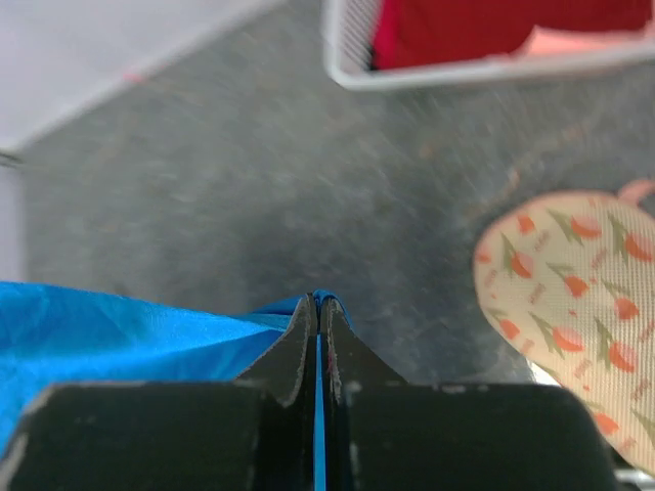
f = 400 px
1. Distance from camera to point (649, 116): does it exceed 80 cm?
no
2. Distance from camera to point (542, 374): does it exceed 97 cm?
no
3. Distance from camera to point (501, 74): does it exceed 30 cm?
yes
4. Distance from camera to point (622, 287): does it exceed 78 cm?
no
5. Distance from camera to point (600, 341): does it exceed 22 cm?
yes
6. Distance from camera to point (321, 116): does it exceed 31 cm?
yes
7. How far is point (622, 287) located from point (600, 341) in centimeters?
5.4 cm
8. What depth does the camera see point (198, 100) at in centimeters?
68.3 cm
